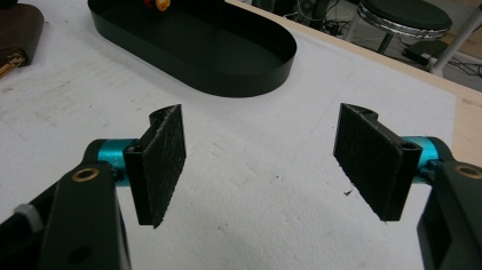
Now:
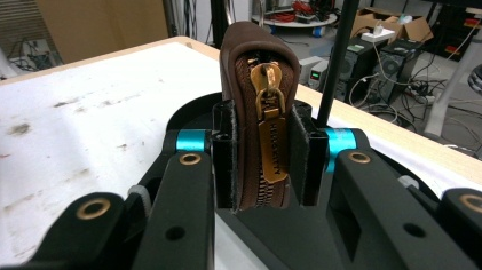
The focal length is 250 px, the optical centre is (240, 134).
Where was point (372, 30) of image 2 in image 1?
out of view
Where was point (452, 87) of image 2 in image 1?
[354, 24]
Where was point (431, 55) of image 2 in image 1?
[343, 0]
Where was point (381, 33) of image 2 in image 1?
out of view
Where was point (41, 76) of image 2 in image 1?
out of view
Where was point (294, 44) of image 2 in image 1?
out of view
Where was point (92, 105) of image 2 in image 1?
out of view
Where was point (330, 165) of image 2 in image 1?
on the gripper
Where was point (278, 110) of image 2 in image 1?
moved
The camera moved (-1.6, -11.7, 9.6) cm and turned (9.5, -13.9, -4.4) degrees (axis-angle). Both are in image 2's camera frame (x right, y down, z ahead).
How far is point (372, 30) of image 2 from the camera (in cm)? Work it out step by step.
Match in image 1: out of view, so can't triangulate
Depth ≈ 149.7 cm
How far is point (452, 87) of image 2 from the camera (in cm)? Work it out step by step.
Match in image 1: (354, 24)
Lens distortion: small
Corrected for the turn = (354, 24) rotated by (-9.5, 13.9, 4.4) degrees = (436, 70)
Shift in y = 70 − 87 = -17 px
Pixels from centre = 70 − 134 = -64 px
Depth = (focal length × move down − pixels from centre × move ahead) / shift = (250 × (-11.7) − (-64) × 9.6) / (-17) = (-2925 − (-614.4)) / (-17) = -2310.6 / (-17) = 135.9 cm
